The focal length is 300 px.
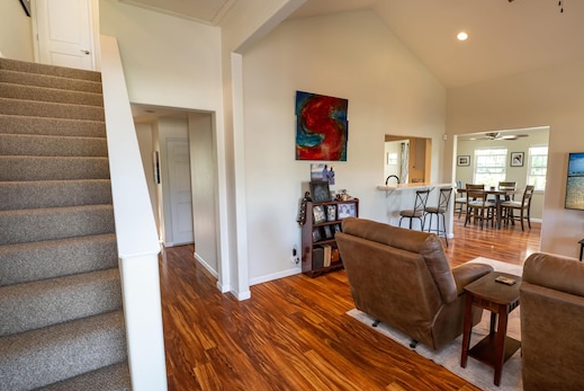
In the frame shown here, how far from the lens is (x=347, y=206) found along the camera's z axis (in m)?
4.43

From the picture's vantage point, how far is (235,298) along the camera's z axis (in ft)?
11.5

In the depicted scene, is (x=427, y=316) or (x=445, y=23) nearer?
(x=427, y=316)

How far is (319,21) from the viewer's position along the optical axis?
4210mm

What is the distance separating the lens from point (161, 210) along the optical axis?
5.80 metres

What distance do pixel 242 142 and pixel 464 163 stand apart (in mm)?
8788

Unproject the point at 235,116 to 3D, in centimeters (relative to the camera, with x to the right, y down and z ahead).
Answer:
(-61, -86, 335)

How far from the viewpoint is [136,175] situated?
144cm

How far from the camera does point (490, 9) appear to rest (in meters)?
4.07

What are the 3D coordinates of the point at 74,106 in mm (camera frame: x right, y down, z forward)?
(-2052, -841, 2990)

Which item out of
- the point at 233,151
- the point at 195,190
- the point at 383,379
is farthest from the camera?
the point at 195,190

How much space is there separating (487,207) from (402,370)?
652 centimetres

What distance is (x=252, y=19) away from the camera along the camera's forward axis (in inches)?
110

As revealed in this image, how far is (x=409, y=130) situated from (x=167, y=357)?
5.14 m

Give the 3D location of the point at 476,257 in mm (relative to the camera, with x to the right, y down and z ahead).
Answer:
(3082, 1033, 4770)

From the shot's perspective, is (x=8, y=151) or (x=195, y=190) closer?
(x=8, y=151)

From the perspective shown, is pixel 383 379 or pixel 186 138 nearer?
pixel 383 379

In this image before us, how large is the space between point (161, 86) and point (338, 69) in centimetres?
249

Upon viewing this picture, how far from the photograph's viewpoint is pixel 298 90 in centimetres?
409

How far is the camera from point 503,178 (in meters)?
8.66

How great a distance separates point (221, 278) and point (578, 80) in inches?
235

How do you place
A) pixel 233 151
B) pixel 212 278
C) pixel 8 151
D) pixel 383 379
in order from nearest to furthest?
1. pixel 383 379
2. pixel 8 151
3. pixel 233 151
4. pixel 212 278

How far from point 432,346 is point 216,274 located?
282 centimetres
